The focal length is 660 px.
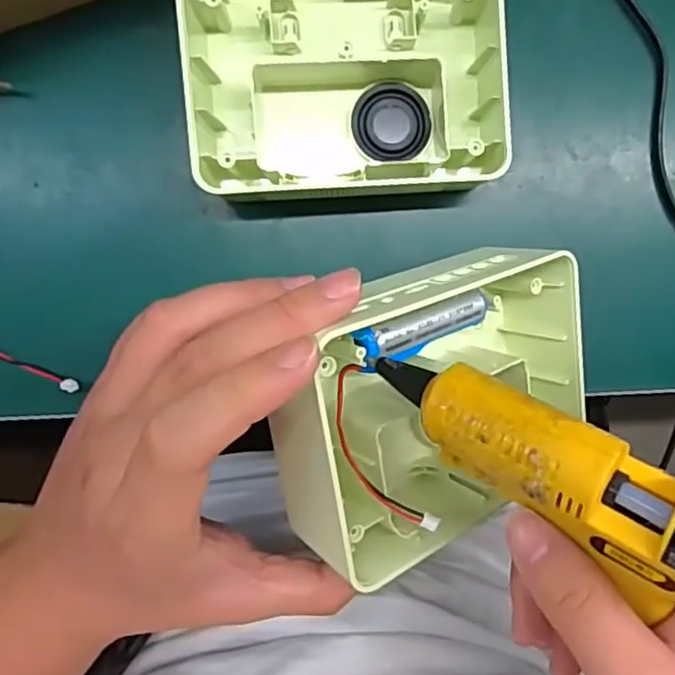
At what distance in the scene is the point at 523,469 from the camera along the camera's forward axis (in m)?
0.205

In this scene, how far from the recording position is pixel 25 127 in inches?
13.22

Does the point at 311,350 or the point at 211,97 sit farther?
the point at 211,97

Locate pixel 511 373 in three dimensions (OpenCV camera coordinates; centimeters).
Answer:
(8.0, 1.6, 29.2)

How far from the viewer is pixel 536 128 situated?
0.333 metres

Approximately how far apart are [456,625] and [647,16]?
0.331m

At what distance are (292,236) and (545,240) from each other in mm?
133

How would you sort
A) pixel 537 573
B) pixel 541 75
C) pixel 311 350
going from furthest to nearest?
pixel 541 75 → pixel 537 573 → pixel 311 350

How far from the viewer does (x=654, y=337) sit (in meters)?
0.348

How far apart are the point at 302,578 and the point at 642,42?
0.309m

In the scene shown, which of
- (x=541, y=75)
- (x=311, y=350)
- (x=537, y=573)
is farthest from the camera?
(x=541, y=75)

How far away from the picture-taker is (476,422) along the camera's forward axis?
21.5 cm

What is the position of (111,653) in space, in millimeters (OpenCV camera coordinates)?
(-101, 145, 321)

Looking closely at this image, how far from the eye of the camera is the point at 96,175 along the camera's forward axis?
0.338 metres

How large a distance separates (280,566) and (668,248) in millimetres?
256

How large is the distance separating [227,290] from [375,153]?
122mm

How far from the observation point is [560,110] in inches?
13.04

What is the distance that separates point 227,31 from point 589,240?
21.4 centimetres

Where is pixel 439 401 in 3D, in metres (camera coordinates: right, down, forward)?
(0.036, 0.022, 0.222)

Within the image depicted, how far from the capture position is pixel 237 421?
198 millimetres

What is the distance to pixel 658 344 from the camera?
1.142 feet

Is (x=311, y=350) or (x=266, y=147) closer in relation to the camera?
(x=311, y=350)

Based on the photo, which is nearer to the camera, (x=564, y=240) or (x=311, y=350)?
(x=311, y=350)
